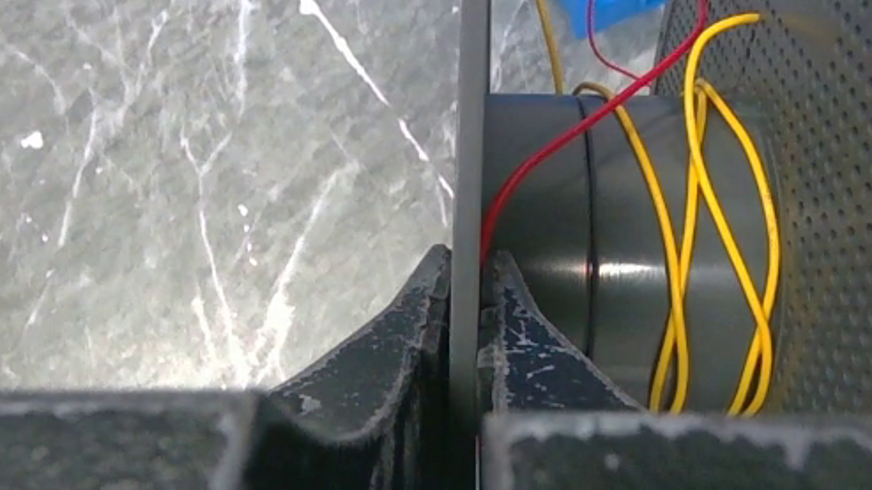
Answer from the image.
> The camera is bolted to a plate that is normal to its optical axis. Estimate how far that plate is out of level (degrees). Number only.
16
